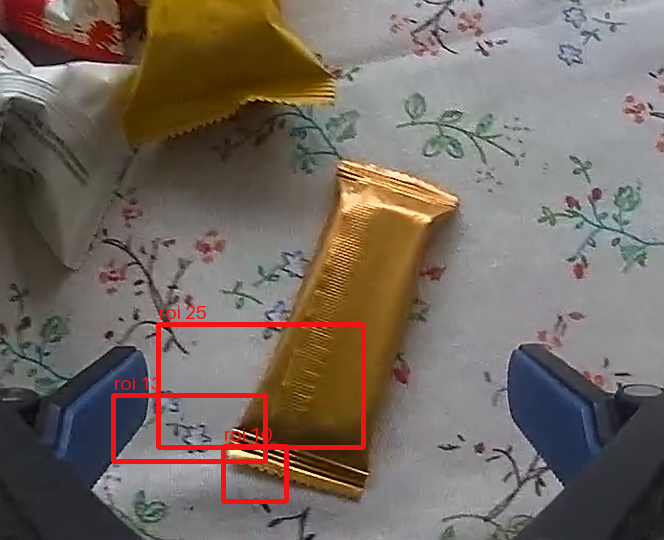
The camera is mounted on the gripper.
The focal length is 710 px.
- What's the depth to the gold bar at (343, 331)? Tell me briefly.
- In this image, the depth of the gold bar at (343, 331) is roughly 0.21m.
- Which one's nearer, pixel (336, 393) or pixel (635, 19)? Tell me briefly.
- Weighing pixel (336, 393) against pixel (635, 19) for camera distance, the nearer is pixel (336, 393).
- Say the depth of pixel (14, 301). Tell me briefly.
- The camera sees pixel (14, 301) at a depth of 0.24m.
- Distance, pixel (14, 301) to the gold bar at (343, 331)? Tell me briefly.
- The distance separating pixel (14, 301) and the gold bar at (343, 331) is roughly 0.12m.
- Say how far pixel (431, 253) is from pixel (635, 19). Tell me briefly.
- Pixel (431, 253) and pixel (635, 19) sit about 0.13m from each other.
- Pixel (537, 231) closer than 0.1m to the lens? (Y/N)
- N
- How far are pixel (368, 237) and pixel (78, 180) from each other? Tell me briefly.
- Pixel (78, 180) lies at a distance from pixel (368, 237) of about 0.10m.
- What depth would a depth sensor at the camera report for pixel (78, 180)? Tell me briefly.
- Pixel (78, 180) is at a depth of 0.22m.
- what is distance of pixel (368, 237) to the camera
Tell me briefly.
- In camera coordinates, pixel (368, 237) has a depth of 0.22m.
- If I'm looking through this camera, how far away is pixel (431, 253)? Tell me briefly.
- Pixel (431, 253) sits 0.23m from the camera.
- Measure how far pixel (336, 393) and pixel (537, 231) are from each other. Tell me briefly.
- In the real scene, pixel (336, 393) and pixel (537, 231) are separated by 0.08m, point to point.
